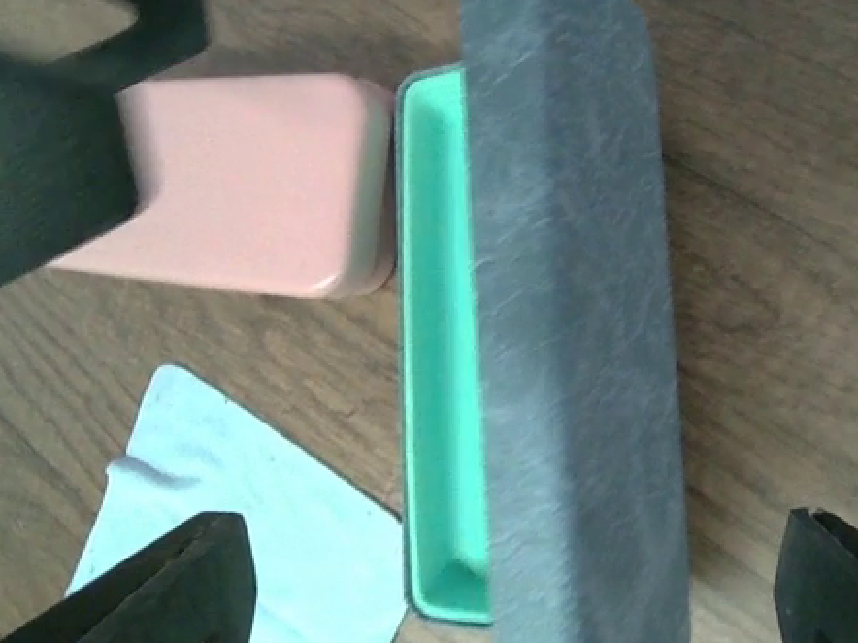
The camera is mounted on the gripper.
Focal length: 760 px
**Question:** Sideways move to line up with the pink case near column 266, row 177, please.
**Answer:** Left by 7.6cm

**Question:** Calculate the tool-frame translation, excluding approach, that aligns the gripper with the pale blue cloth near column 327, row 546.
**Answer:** Left by 6.2cm, down by 11.4cm

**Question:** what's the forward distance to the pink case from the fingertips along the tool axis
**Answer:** 15.2cm

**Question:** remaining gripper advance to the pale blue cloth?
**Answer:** 11.8cm

